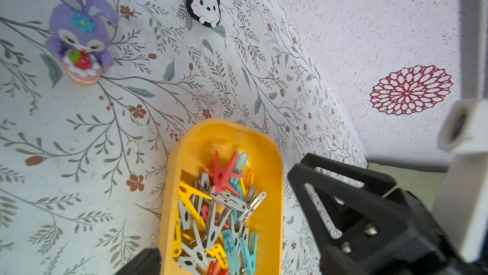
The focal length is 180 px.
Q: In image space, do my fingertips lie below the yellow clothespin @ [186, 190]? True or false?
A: true
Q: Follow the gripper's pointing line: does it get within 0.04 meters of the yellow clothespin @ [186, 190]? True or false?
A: false
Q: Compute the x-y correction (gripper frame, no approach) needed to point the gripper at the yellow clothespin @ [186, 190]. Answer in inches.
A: left: 2.7 inches; down: 1.7 inches
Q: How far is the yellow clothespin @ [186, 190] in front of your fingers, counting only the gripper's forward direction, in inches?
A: about 4.4 inches
